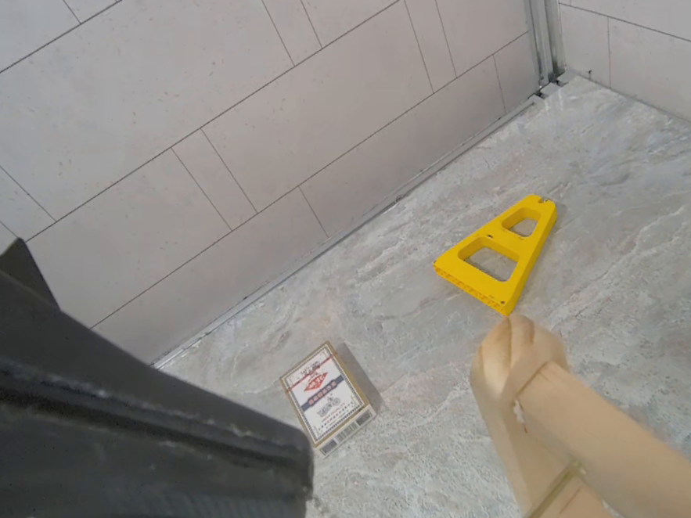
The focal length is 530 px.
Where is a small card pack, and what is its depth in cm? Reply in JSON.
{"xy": [329, 398], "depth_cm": 48.2}
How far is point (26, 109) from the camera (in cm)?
50.4
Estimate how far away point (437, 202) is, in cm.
62.8
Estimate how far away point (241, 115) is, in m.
0.597
